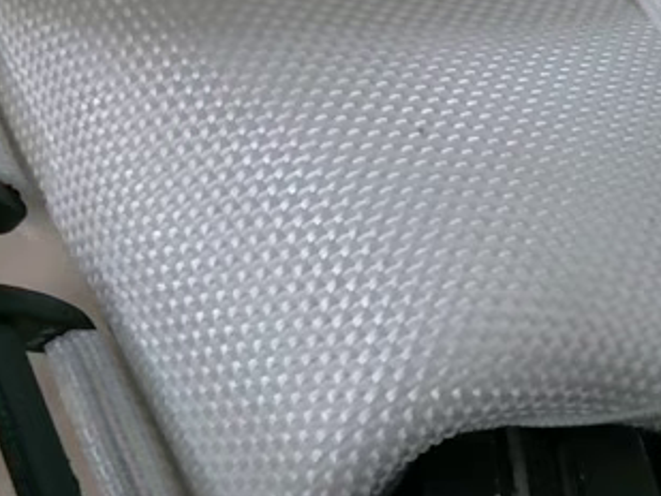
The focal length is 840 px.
Prompt: distance camera pixel <277, 432>
Answer in cm. Number only.
Response: 6.8

Prompt: Need depth of pixel <478, 227> from the camera. Answer in cm. Number only.
Response: 7.0

Prompt: Say the depth of pixel <379, 48>. Answer in cm. Number only.
Response: 8.3

Prompt: How far away from the viewer does pixel <627, 39> sit (cm)? Number only.
Response: 9.0

Prompt: Estimate how far from the lens pixel <324, 214> is. Answer in cm. Number only.
Response: 7.3

Prompt: From the camera, how far is pixel <11, 9> (cm)? Number only.
Response: 9.3

